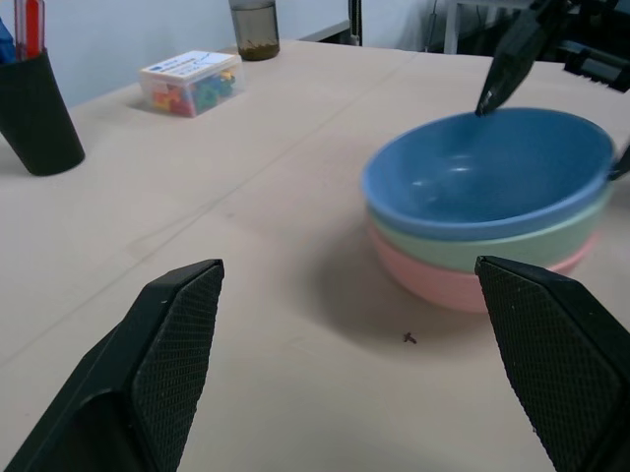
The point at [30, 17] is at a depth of 16.4 in.
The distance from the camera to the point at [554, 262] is 8.0 in.
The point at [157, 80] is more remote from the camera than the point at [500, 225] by 15.6 in.
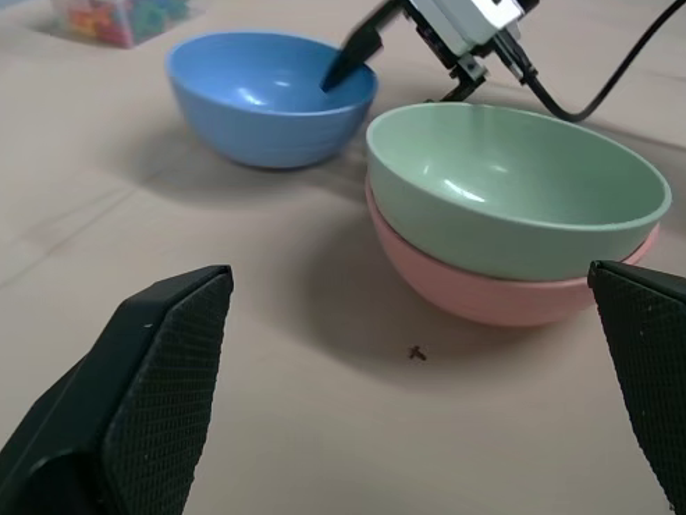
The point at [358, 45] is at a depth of 14.3 in.
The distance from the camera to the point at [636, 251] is 9.4 in.
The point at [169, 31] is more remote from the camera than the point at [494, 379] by 13.1 in.
